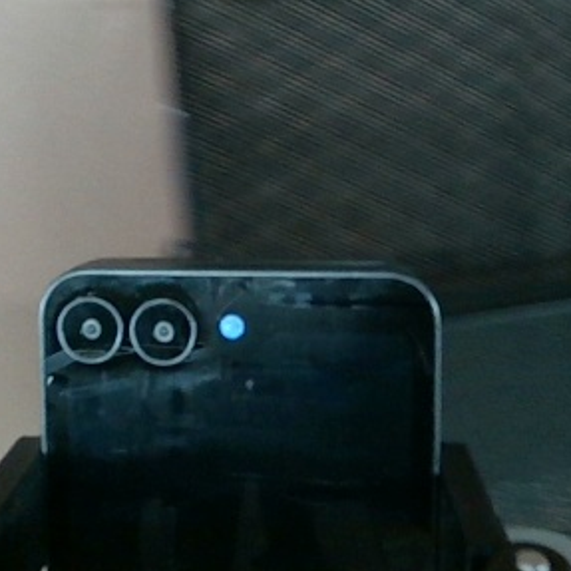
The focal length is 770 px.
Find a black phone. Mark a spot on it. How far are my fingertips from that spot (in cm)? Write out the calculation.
Where the fingertips would meet: pixel (248, 472), depth ≈ 16.4 cm
Black phone: pixel (243, 446), depth ≈ 14.2 cm
Ahead = object depth - fingertip depth = 14.2 - 16.4 = -2.2 cm
Right of the fingertips ≈ 0.1 cm
Down from the fingertips ≈ -1.3 cm
Straight-line distance = √(ahead² + right² + down²) = √((-2.2)² + 0.1² + (-1.3)²) = 2.6 cm
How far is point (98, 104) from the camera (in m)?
0.39
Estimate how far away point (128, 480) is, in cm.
14.3
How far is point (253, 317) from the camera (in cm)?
14.1
